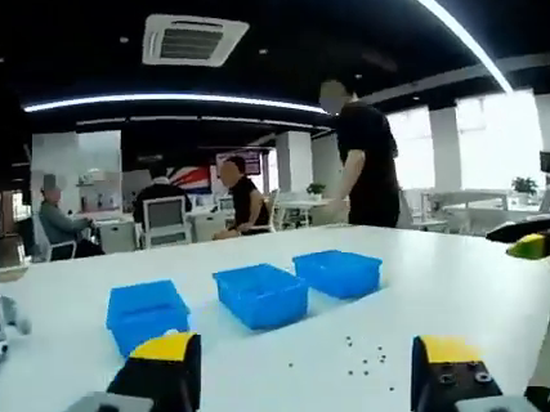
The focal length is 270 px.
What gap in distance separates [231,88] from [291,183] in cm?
232.2

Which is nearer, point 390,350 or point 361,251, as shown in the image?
point 390,350

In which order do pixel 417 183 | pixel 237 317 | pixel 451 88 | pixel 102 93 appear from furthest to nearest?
pixel 417 183, pixel 451 88, pixel 102 93, pixel 237 317

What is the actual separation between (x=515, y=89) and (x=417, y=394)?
5.225 m

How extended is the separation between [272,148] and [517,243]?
18.170 ft

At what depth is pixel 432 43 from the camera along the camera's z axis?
2.380m

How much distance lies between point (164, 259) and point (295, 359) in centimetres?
70.0

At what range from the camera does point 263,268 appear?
0.548m

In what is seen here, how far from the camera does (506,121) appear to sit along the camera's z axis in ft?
10.459

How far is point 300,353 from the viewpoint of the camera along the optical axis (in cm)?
30.5

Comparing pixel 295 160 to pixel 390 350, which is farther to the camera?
pixel 295 160

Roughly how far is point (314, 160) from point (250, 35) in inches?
142.27

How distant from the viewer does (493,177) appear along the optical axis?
3.549 meters

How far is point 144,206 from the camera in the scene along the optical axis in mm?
2453

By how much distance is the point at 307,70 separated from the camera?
325.4 centimetres

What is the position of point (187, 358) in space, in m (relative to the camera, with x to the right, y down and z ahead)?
(-0.034, 0.057, 0.088)

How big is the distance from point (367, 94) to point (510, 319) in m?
4.693

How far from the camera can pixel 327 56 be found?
9.468 feet

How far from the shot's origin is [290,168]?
5342 millimetres

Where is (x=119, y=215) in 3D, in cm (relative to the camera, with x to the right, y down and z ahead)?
(-223.0, 11.8, 342.4)

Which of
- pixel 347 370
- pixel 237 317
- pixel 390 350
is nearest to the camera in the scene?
pixel 347 370

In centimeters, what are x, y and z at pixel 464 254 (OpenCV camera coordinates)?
(54.3, 13.7, 63.7)

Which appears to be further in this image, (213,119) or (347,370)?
(213,119)
